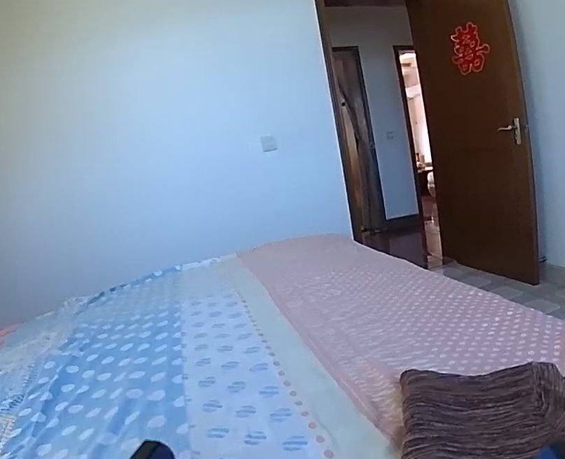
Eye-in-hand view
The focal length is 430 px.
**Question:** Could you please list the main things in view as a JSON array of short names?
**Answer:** ["bed", "patterned bed cover", "folded brown ribbed fabric", "open brown door", "red door decoration", "door handle", "wall switch", "wall"]

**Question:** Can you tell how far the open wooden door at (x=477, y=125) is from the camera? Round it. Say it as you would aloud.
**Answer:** two hundred forty-eight centimetres

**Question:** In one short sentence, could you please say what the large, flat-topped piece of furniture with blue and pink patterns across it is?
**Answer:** It is a bed.

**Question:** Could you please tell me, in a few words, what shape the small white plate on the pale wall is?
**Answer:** Roughly square

